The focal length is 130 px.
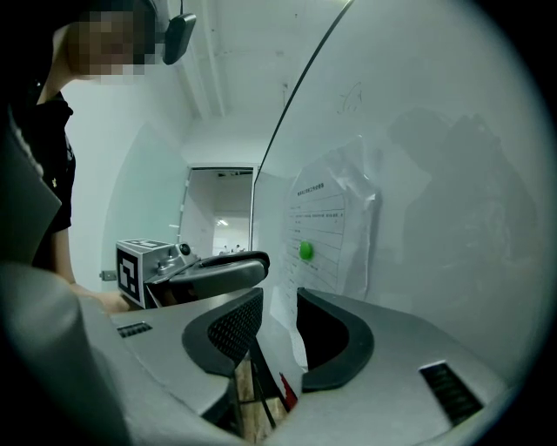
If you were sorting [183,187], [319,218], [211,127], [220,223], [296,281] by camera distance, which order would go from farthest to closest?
1. [220,223]
2. [211,127]
3. [183,187]
4. [296,281]
5. [319,218]

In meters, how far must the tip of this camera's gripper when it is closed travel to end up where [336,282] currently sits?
0.08

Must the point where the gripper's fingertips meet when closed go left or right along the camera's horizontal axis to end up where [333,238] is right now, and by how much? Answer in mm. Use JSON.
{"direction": "right", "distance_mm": 70}

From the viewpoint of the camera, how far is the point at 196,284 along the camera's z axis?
10.9cm

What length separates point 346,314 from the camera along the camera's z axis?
0.197 ft

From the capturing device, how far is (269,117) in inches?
73.10

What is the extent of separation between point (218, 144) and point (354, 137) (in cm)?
205.9

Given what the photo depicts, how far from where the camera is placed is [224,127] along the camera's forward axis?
1.71 m

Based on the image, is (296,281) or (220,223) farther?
(220,223)

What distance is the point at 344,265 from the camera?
124 millimetres

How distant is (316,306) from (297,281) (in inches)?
5.88

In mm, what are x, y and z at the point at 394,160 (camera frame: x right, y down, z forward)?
(94, -49, 80)

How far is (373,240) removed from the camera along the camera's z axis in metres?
0.10

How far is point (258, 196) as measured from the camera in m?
0.68

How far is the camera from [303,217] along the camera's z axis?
0.22 meters

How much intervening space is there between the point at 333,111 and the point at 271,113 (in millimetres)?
2418

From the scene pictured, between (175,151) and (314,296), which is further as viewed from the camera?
(175,151)

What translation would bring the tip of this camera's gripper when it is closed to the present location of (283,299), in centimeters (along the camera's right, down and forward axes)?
(1.7, 11.7, 15.4)

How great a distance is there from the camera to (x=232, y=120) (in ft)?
5.76

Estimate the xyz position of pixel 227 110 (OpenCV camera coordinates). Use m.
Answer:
(-0.876, -1.896, 1.767)

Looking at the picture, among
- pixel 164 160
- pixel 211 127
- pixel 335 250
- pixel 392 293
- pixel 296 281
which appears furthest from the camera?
pixel 211 127

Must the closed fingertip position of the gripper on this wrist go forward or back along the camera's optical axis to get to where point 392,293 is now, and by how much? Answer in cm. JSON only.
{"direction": "back", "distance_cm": 3.3}

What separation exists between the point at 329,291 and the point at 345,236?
0.223 ft

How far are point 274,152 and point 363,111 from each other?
1.223ft

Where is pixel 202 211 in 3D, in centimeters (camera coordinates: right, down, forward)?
(-128.8, -16.4, 202.8)

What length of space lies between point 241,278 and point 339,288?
0.337ft

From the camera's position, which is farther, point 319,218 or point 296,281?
point 296,281
